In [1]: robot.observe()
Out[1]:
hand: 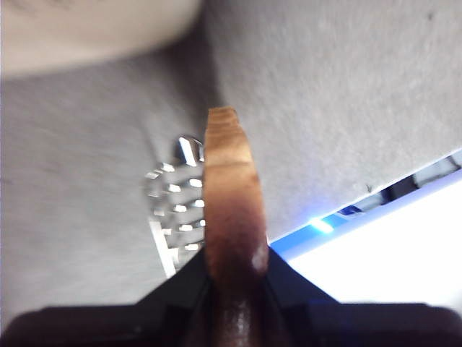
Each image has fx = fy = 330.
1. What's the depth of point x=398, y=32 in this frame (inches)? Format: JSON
{"result_in": 11.5}
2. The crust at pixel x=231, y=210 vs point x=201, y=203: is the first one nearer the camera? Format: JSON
{"result": true}
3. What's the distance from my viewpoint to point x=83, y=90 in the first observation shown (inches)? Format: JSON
{"result_in": 10.2}
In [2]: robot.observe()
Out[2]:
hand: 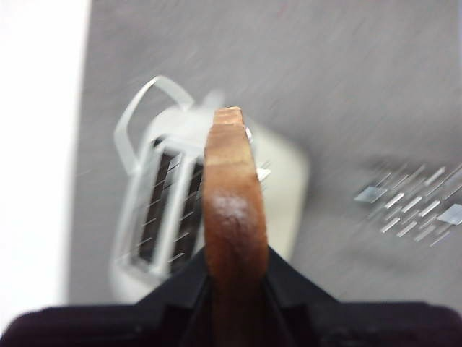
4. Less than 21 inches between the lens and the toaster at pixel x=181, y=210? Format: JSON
{"result": true}
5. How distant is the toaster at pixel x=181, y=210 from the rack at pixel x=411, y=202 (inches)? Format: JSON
{"result_in": 10.9}
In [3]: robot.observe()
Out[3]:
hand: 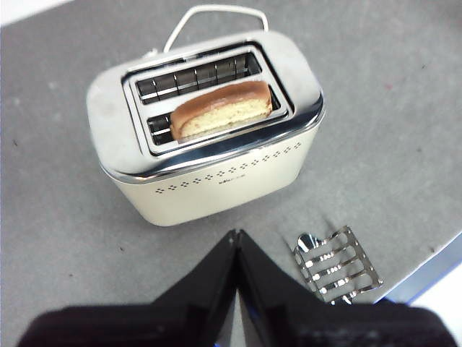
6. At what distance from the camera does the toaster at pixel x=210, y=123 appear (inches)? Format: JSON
{"result_in": 12.7}
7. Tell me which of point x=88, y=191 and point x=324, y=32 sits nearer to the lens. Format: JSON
{"result": "point x=88, y=191"}
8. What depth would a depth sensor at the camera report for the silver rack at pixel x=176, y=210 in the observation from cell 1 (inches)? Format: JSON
{"result_in": 11.4}
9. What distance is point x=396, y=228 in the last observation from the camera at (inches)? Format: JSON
{"result_in": 18.8}
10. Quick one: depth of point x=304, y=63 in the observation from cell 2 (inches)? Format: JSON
{"result_in": 19.4}
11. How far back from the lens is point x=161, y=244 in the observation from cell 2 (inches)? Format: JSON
{"result_in": 14.5}
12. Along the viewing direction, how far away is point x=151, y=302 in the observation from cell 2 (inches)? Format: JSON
{"result_in": 3.1}
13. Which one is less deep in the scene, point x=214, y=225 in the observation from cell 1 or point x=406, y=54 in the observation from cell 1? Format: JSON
{"result": "point x=214, y=225 in the observation from cell 1"}
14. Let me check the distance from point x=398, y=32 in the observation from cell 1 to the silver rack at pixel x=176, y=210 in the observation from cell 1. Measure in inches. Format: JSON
{"result_in": 9.9}
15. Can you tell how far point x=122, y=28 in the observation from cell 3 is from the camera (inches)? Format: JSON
{"result_in": 24.9}
